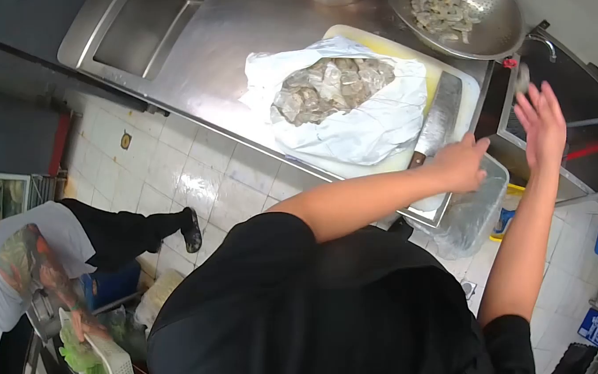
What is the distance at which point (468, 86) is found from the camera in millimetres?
505

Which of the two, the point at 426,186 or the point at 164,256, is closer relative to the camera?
the point at 426,186

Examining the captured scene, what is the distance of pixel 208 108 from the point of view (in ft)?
2.179

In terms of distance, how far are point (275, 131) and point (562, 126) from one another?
53.8cm

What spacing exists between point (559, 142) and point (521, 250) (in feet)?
0.581

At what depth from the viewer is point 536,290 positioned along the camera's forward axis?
0.884 feet

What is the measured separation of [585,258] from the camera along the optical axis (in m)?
1.022

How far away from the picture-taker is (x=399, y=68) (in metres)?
0.502

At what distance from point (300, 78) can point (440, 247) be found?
0.737 meters

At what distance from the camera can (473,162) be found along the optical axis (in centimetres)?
38.9

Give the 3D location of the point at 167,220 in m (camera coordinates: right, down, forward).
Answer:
(-0.724, 0.175, 1.353)

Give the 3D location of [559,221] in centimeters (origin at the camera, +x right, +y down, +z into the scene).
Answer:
(165.6, 22.3, 113.2)

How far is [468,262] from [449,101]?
3.699 feet

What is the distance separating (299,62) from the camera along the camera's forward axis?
0.537 metres

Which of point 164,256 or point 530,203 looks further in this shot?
point 164,256

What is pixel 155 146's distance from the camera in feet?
5.550

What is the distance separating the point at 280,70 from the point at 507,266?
56.2 centimetres

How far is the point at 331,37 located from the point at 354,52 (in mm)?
77

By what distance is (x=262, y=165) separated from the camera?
151.5cm

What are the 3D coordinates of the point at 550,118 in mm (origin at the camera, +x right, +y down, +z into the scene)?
(364, -108, 262)
